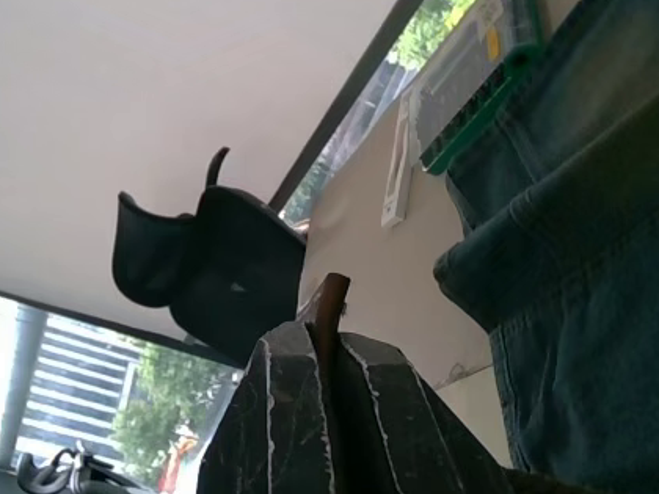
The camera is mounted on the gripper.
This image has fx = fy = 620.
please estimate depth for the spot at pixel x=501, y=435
0.371m
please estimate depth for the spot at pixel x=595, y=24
0.420m
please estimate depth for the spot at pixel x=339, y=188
0.851m
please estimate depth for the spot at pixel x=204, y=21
0.873m
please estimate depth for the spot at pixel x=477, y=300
0.407m
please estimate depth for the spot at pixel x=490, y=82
0.493m
